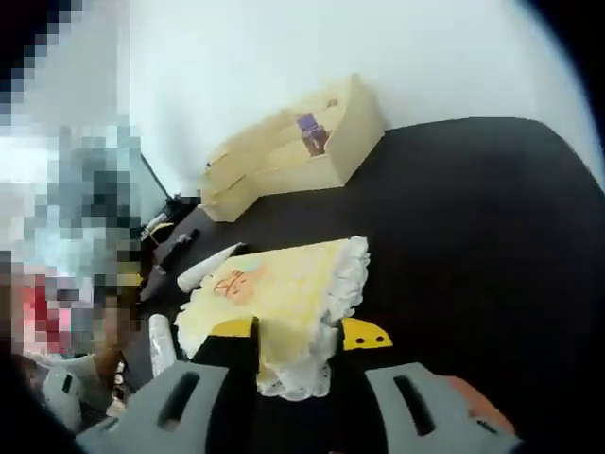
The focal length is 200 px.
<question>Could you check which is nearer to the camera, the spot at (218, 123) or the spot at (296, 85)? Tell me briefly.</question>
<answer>The spot at (296, 85) is nearer the lens.</answer>
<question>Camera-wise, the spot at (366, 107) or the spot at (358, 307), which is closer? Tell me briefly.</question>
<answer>The nearer one is the spot at (358, 307).</answer>
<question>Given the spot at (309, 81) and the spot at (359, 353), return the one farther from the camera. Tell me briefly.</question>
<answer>The spot at (309, 81) is more distant.</answer>
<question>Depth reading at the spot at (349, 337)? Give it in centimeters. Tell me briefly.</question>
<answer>It's about 8.2 centimetres away.</answer>
